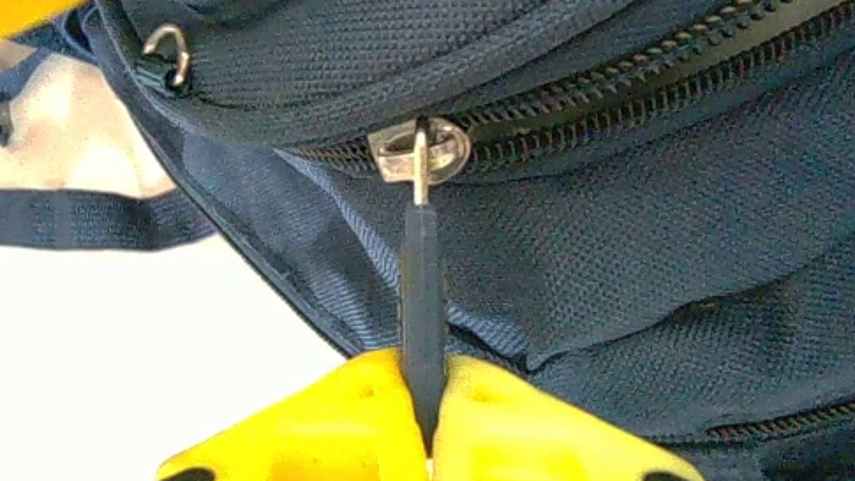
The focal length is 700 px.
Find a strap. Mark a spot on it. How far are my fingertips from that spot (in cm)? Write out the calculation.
Where the fingertips would meet: pixel (429, 395), depth ≈ 9.4 cm
Strap: pixel (48, 219), depth ≈ 28.6 cm
Forward = object depth − fingertip depth = 28.6 − 9.4 = 19.2 cm
Right of the fingertips ≈ -15.6 cm
Down from the fingertips ≈ -0.4 cm
Total distance = √(forward² + right² + down²) = √(19.2² + (-15.6)² + (-0.4)²) = 24.7 cm
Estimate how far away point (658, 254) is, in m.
0.13
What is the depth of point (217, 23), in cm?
12.8
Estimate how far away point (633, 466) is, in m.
0.06
